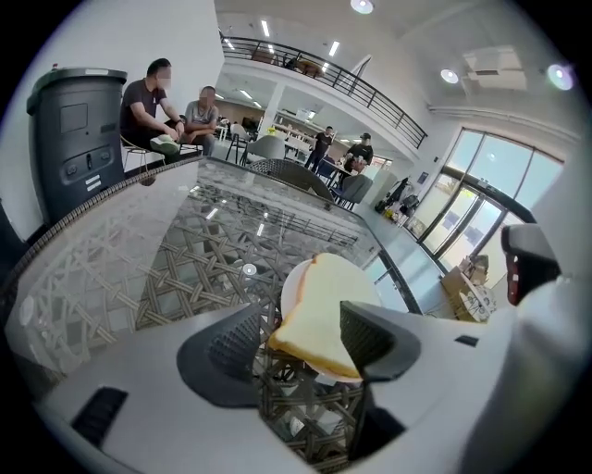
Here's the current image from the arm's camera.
[request] From where the camera stands, is pixel (404, 143) or the plate located at (291, 280) closer? Tell me briefly.
[reply] Going with the plate located at (291, 280).
[request] How far back from the lens is pixel (333, 243) (mm)? Answer in a sentence.
[reply] It's about 298 mm away.
[request] Please tell me the depth of pixel (216, 271) as seen from the camera. Answer in mm. Tell me briefly.
[reply] Approximately 146 mm.
[request] How far off is pixel (301, 243) from whoever took this picture (mm)? Tell me briefly.
[reply] 253 mm, roughly.
[request] Give me the depth of pixel (356, 152). Answer in mm. Tell me briefly.
[reply] Maybe 2598 mm.
[request] Tell me if pixel (344, 228) is nearer to the camera than 500 mm.
[reply] Yes.
[request] Please estimate how far the plate located at (291, 280) lies from pixel (344, 228). Answer in mm. Tell me briefly.
[reply] Best guess: 277 mm.
